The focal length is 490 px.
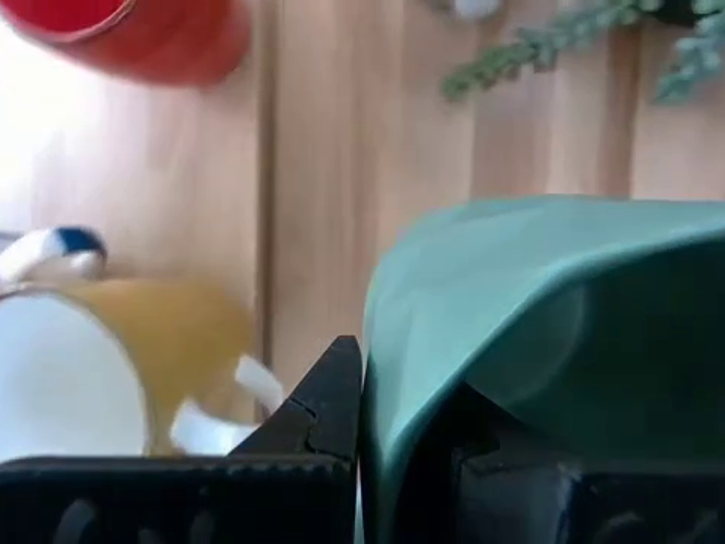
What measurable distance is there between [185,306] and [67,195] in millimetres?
136

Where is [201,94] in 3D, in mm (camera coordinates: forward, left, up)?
(279, 94, 103)

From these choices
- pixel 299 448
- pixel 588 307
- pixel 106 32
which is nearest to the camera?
pixel 299 448

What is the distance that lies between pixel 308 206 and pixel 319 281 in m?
0.050

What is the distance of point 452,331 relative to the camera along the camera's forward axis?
0.079 metres

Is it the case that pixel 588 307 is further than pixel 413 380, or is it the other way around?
pixel 588 307

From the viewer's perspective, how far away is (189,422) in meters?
0.184

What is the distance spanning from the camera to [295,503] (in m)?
0.035

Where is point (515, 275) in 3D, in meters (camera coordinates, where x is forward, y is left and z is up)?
(0.080, -0.025, -0.001)

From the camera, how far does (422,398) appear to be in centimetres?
6.9

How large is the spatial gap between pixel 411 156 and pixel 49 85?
234mm

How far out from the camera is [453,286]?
9.3cm

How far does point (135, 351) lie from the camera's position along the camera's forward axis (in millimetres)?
178

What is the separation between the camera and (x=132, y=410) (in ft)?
0.567

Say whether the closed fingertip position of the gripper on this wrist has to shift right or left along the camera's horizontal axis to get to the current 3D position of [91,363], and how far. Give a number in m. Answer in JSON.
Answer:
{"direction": "left", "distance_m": 0.105}

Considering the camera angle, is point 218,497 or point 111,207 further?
point 111,207

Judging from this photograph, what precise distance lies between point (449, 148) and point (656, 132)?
0.366 feet

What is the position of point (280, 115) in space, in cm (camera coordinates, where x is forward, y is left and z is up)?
(31.7, 5.4, 10.2)

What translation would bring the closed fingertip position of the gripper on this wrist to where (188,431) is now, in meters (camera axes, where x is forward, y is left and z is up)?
(0.072, 0.070, -0.041)

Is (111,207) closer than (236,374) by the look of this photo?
No

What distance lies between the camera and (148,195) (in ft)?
0.950

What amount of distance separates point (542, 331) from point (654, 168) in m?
0.187

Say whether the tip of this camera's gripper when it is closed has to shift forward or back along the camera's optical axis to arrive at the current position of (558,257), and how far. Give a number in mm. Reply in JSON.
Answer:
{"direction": "back", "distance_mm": 33}

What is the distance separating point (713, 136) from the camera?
27.3 centimetres

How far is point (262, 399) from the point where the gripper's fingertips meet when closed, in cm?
15.0

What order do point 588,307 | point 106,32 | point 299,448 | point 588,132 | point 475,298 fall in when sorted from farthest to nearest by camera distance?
point 588,132 > point 106,32 > point 588,307 > point 475,298 > point 299,448

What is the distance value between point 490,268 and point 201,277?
230 millimetres
